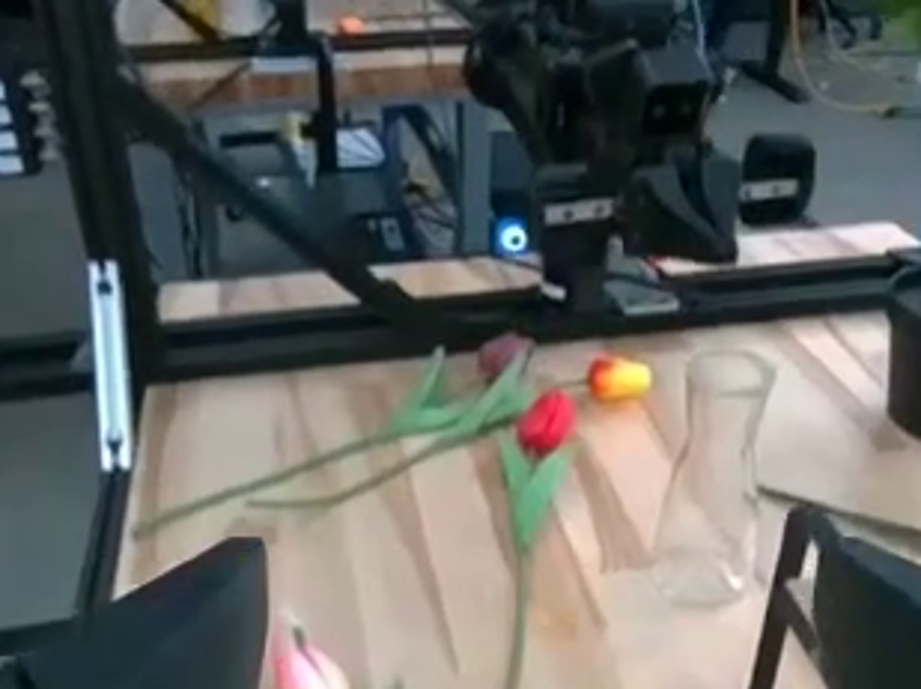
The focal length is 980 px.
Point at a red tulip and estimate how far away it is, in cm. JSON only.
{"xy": [543, 428], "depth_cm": 67.2}
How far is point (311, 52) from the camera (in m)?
1.66
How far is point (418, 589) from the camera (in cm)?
57.4
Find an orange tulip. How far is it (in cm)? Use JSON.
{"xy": [621, 374], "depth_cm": 73.8}
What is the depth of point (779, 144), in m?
0.62
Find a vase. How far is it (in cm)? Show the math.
Position in the image: (701, 547)
Endpoints: (697, 603), (729, 352)
Span in the image = sqrt((729 - 697)^2 + (603 - 352)^2) = 253 px
Real span: about 14.9 cm
Distance = focal length * real span / span in the image = 980 * 14.9 / 253 = 57.7 cm
